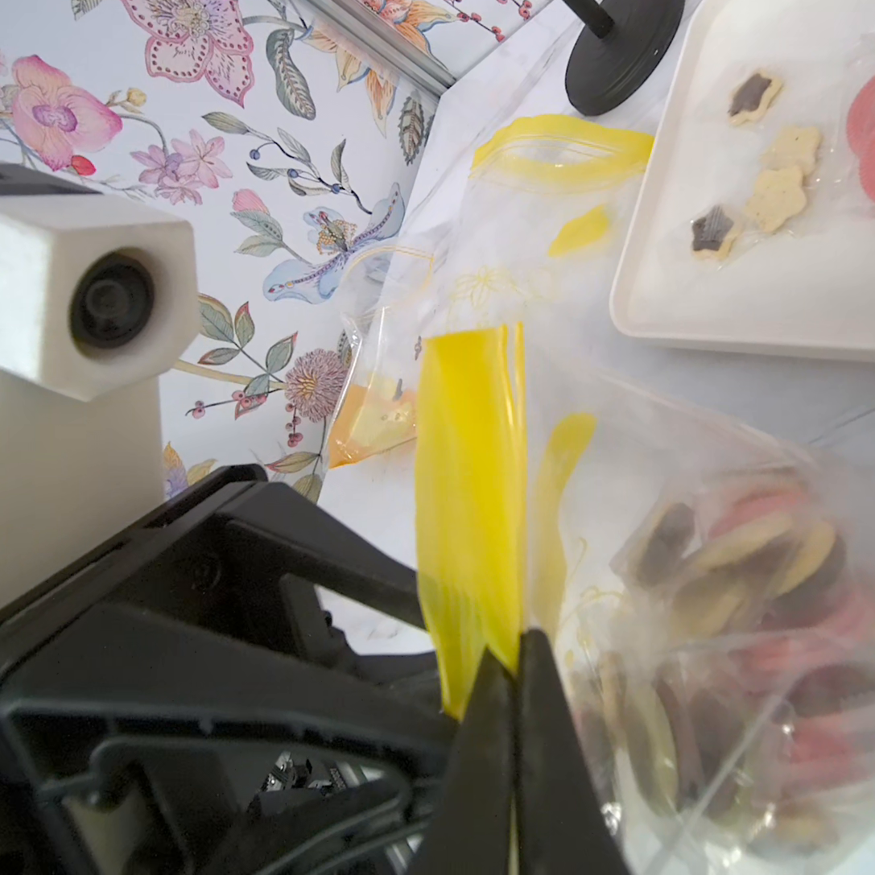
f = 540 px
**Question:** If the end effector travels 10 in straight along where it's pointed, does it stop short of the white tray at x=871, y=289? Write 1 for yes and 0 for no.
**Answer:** 0

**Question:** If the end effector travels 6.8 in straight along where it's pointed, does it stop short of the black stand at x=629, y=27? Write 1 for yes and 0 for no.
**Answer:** 1

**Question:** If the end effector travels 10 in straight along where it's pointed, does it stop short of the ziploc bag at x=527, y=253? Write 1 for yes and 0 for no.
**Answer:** 1

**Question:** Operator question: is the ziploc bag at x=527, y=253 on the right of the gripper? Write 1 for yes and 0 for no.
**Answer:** 1

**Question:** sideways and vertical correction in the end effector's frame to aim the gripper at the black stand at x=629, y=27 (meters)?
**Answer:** Right by 0.090 m and up by 0.123 m.

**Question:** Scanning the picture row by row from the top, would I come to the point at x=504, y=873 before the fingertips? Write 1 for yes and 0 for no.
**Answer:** 0.

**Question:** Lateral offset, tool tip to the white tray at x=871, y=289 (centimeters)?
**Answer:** Right by 15.1 cm.

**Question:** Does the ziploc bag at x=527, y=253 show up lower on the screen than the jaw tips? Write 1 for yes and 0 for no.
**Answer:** 0.

